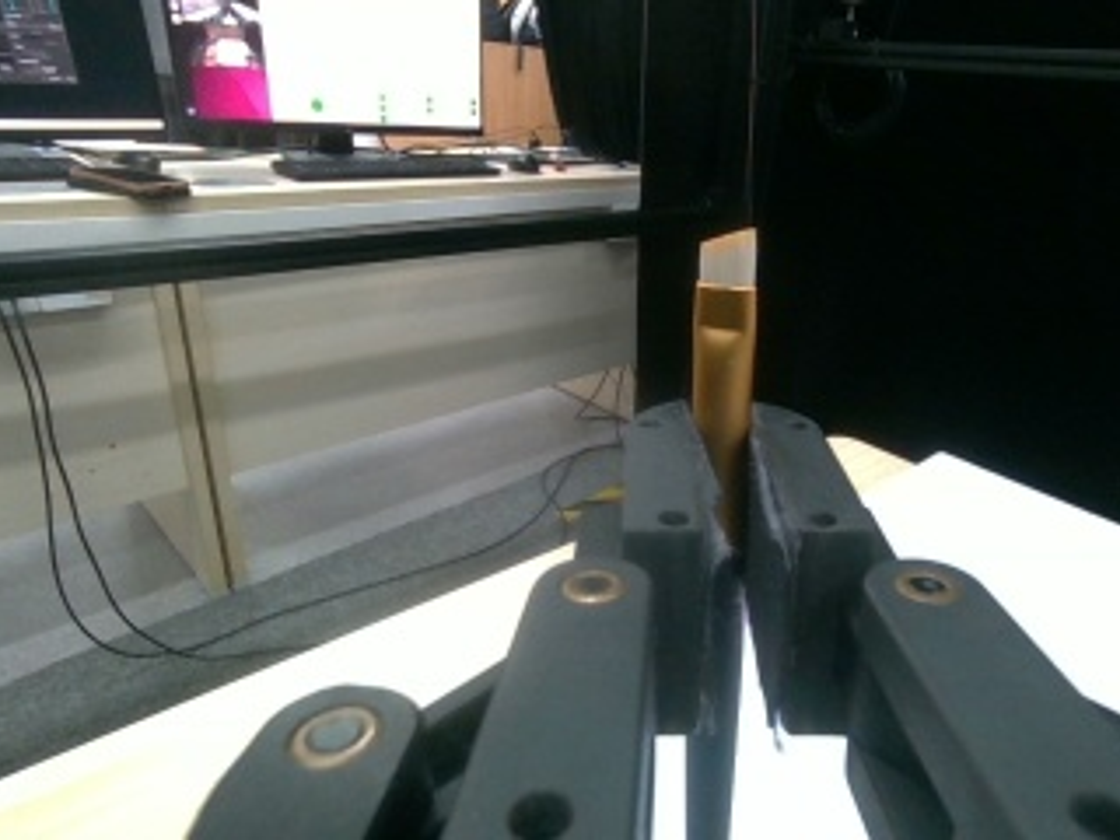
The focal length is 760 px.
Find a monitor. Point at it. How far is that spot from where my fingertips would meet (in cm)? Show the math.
Where the fingertips would meet: pixel (709, 469), depth ≈ 11.4 cm
Monitor: pixel (320, 71), depth ≈ 152.7 cm
Ahead = object depth − fingertip depth = 152.7 − 11.4 = 141.3 cm
Right of the fingertips ≈ -66.7 cm
Down from the fingertips ≈ -71.3 cm
Total distance = √(ahead² + right² + down²) = √(141.3² + (-66.7)² + (-71.3)²) = 171.8 cm
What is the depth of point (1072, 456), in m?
1.253
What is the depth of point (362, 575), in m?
1.617
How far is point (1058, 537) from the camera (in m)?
0.546
